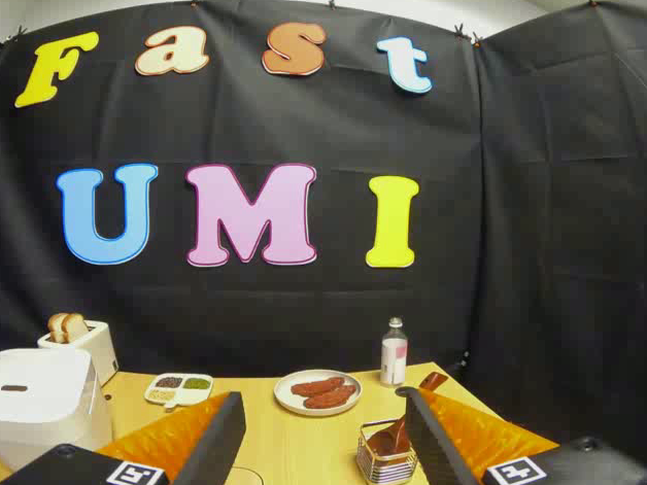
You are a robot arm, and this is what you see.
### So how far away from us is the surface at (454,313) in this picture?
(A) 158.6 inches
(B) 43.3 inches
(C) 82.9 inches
(B) 43.3 inches

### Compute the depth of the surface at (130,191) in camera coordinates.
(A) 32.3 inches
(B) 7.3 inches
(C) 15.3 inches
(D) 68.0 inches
(A) 32.3 inches

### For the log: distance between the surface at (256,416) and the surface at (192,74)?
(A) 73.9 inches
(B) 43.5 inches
(B) 43.5 inches

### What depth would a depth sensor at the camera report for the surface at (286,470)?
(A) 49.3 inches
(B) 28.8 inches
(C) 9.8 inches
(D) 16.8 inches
(D) 16.8 inches

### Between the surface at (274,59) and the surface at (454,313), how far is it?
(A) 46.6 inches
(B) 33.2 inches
(A) 46.6 inches

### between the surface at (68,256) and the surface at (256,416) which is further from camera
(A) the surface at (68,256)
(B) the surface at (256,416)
(A) the surface at (68,256)

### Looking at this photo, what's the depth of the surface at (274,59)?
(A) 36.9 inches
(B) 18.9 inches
(A) 36.9 inches

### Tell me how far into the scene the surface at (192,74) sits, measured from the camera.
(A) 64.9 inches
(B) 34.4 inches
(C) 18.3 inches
(B) 34.4 inches

